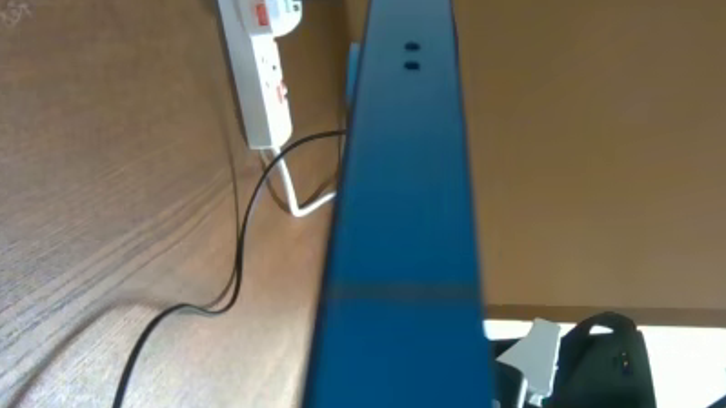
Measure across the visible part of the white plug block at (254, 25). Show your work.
Physical span ≈ 6.6 cm
Endpoints: (225, 31), (300, 16)
Apparent span = sqrt((300 - 225)^2 + (31 - 16)^2) = 76 px
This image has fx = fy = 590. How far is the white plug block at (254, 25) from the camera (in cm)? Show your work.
Depth = focal length * physical span / apparent span = 590 * 6.6 / 76 = 51.2 cm
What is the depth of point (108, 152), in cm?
36.5
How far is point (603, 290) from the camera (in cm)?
96.2
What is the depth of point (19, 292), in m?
0.296
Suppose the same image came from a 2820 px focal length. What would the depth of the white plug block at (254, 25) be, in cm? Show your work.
Depth = focal length * physical span / apparent span = 2820 * 6.6 / 76 = 244.9 cm
